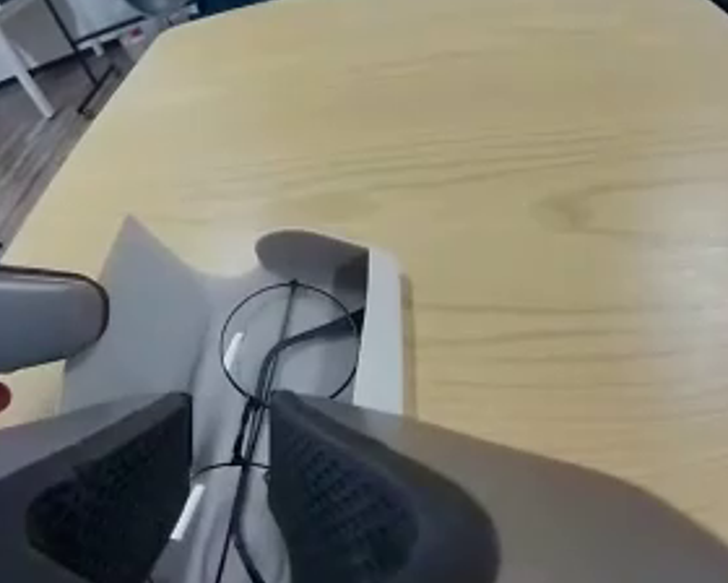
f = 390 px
What distance is the case at x=396, y=313 from the camera at? Roughly 16.0 cm
From this vantage point, how far off is pixel x=133, y=53? Roughly 196.5 cm
How far does the camera sit from pixel x=490, y=45? Roughly 27.1 cm
Work out which of pixel x=204, y=243 and pixel x=157, y=121 is closer to the camera. Pixel x=204, y=243
What's the camera depth reading for pixel x=490, y=396? Roughly 15.5 cm
Which has the lower depth value, pixel x=63, y=157 or pixel x=516, y=76? Pixel x=516, y=76
